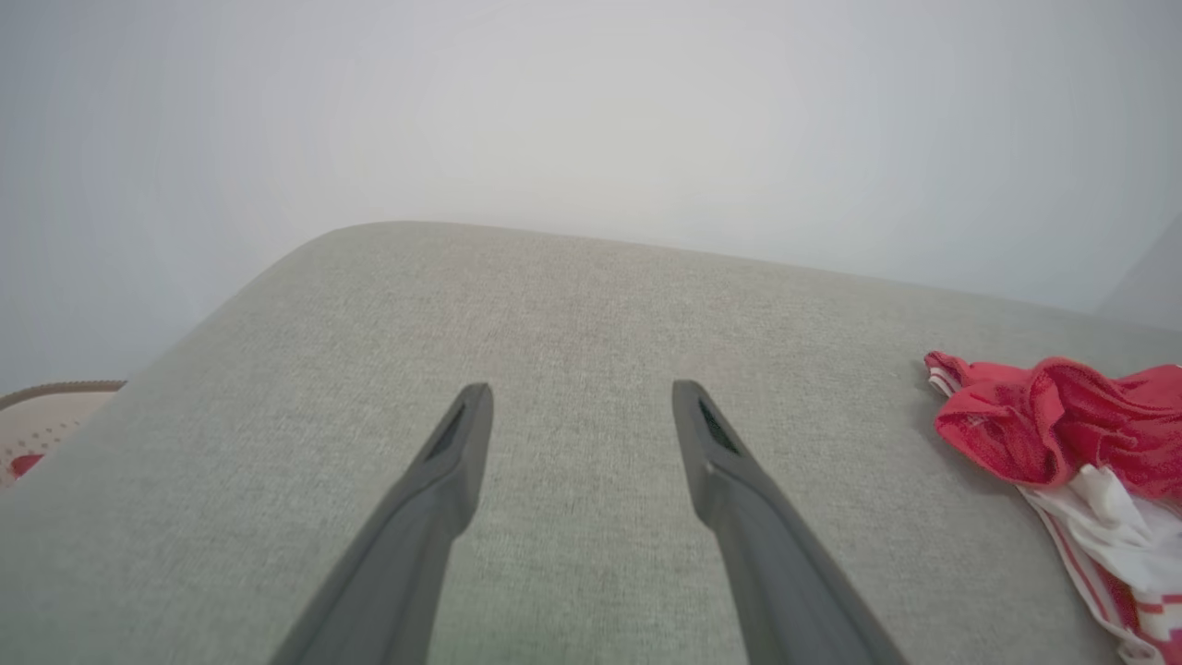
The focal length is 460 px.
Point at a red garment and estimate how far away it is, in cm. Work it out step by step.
Position in the image: (1040, 421)
Edges: (1049, 486), (1058, 357)
Span in the image = sqrt((1058 - 1049)**2 + (486 - 357)**2) = 129 px
Actual span ~ 5.7 cm
Depth = focal length * actual span / span in the image = 460 * 5.7 / 129 = 20.3 cm
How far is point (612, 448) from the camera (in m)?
0.217
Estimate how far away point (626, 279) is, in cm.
34.6
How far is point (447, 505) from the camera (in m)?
0.079
